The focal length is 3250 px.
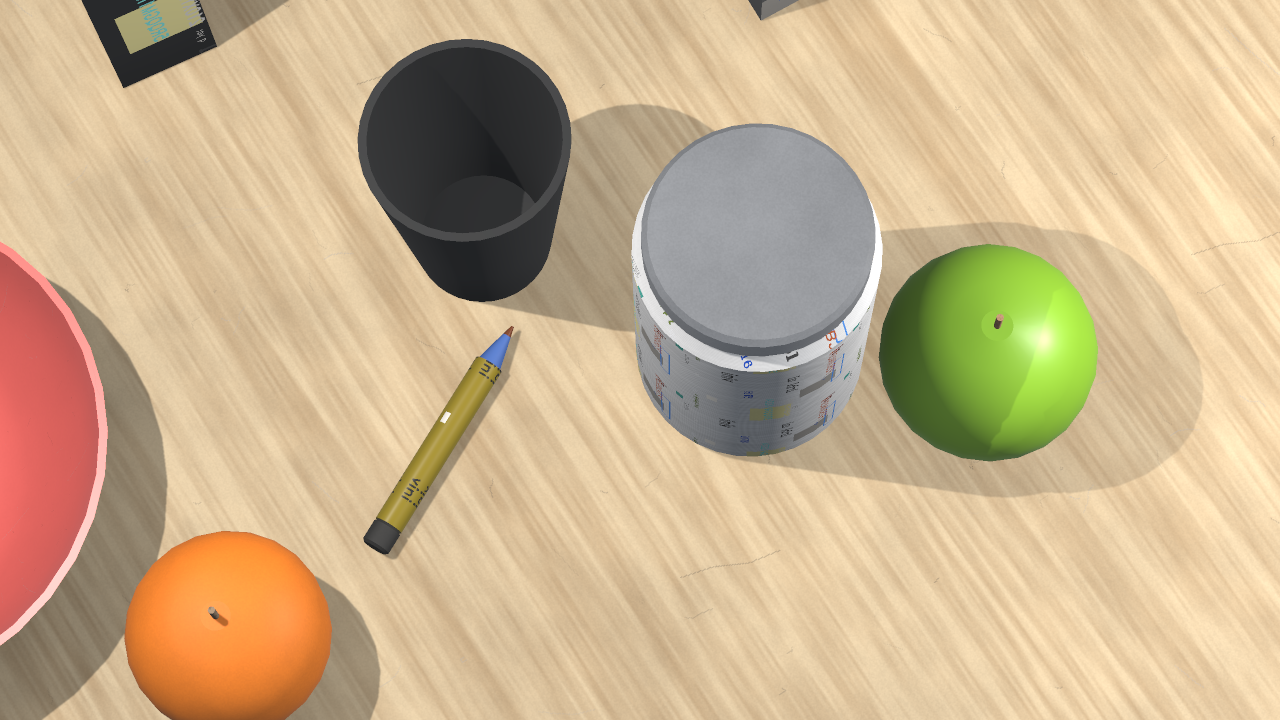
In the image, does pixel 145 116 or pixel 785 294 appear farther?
pixel 145 116

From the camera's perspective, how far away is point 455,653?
3.829ft

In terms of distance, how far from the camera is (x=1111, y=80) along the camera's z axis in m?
1.222

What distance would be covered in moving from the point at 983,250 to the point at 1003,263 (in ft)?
0.037

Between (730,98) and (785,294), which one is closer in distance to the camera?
(785,294)

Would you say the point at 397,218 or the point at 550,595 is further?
the point at 550,595

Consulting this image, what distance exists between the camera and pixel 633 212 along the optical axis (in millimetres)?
1210

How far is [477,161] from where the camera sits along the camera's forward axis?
119.8 cm

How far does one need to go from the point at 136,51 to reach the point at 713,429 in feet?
0.845

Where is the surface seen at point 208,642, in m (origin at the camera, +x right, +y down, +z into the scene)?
(-0.146, 0.096, 1.103)

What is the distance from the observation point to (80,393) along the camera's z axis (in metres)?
1.155

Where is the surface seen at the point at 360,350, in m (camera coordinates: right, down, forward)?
(-0.103, -0.004, 1.197)

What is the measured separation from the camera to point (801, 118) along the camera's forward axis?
1.219 m

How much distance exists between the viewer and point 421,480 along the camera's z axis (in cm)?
117.3

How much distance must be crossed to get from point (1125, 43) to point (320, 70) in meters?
0.304

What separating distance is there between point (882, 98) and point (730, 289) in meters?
0.195

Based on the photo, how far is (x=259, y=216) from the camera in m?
1.211

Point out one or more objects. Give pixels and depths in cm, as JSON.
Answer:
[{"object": "cup", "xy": [469, 163], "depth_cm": 119.9}, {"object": "jar", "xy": [754, 288], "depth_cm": 105.2}]
